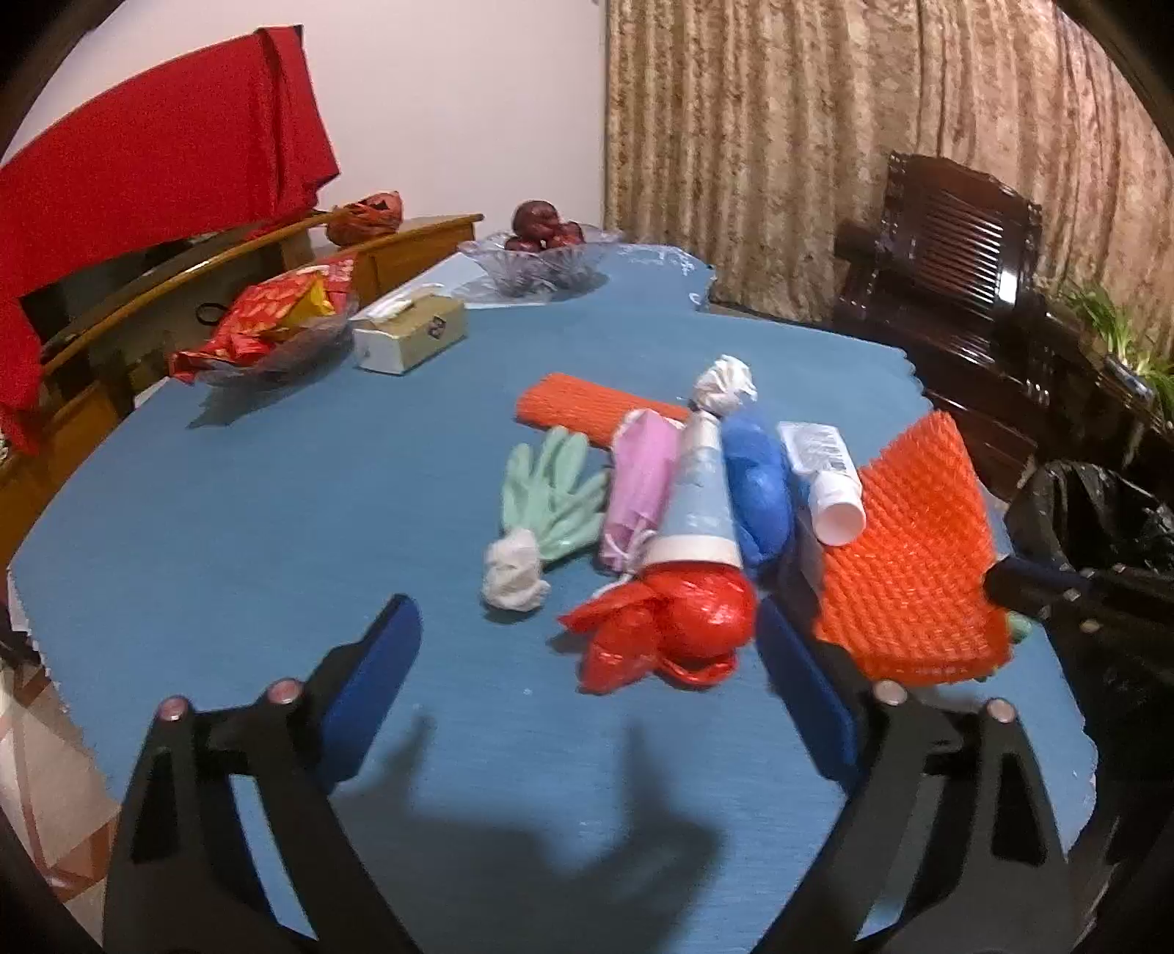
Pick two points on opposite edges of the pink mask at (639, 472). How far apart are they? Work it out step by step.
Actual size ≈ 9.6 cm
Opposite edges: (620, 572), (652, 409)
Size in pixels = √((652 - 620)² + (572 - 409)²) = 166 px
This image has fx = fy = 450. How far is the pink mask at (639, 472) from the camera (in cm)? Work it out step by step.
Distance from the camera = focal length × actual size / size in pixels = 450 × 9.6 / 166 = 26.0 cm
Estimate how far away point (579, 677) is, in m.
0.205
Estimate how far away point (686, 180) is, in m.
1.944
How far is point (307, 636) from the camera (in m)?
0.217
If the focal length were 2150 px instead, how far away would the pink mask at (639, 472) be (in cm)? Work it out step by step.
Distance from the camera = focal length × actual size / size in pixels = 2150 × 9.6 / 166 = 124.3 cm
